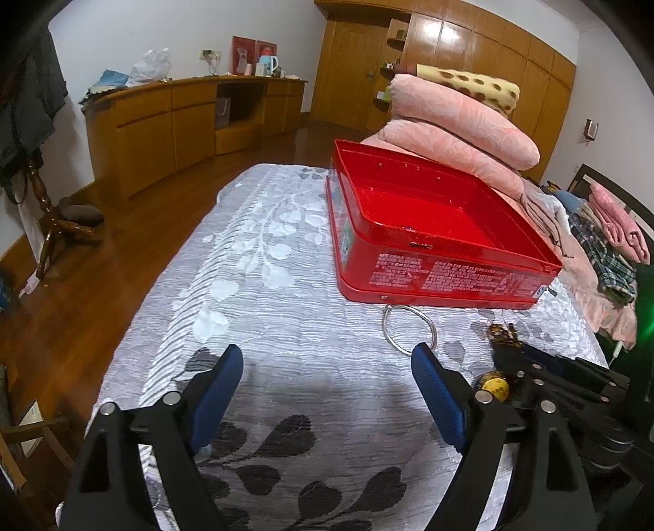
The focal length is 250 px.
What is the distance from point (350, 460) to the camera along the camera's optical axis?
4.22 inches

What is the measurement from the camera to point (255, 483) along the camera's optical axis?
0.09m

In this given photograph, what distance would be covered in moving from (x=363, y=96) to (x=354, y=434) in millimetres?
3936

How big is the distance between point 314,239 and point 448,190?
0.27m

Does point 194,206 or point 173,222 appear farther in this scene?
point 194,206

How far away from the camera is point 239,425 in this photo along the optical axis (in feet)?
0.36

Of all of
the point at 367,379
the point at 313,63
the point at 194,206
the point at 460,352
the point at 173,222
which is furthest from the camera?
the point at 313,63

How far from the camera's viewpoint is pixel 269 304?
0.571 ft

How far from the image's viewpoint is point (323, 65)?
278.3cm

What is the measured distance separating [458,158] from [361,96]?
3.08 m

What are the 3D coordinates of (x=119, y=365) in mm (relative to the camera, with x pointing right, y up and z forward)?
(-133, -56, 113)

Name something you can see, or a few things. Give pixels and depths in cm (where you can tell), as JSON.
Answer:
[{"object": "open red tin box", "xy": [442, 282], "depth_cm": 18.1}, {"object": "coat stand", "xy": [45, 213]}, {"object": "silver bangle", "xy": [409, 329]}]

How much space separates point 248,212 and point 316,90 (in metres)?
4.01

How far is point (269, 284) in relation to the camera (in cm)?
18.7

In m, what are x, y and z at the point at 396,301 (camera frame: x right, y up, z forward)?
(0.055, -0.018, 0.193)

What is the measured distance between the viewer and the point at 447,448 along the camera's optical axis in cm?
11.5

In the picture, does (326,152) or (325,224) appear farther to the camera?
(326,152)

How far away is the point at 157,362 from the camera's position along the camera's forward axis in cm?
12.3
